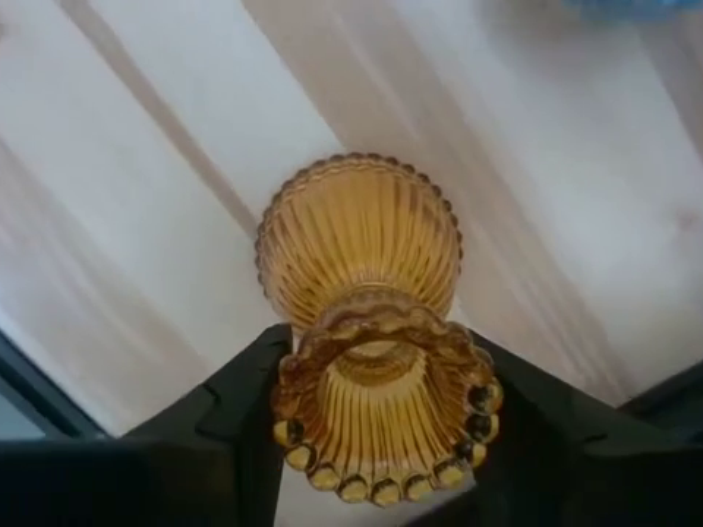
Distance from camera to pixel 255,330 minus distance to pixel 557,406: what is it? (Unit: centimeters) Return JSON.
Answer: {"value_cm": 10.6}
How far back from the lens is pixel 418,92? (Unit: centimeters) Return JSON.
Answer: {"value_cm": 15.1}
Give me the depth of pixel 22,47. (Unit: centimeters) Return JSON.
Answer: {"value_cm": 14.1}
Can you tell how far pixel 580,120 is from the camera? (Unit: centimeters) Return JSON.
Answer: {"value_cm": 15.5}
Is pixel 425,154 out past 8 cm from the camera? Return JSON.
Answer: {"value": true}
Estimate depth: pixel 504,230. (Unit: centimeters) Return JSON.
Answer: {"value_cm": 16.6}
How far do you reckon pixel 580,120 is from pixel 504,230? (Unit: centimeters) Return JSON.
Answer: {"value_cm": 4.1}
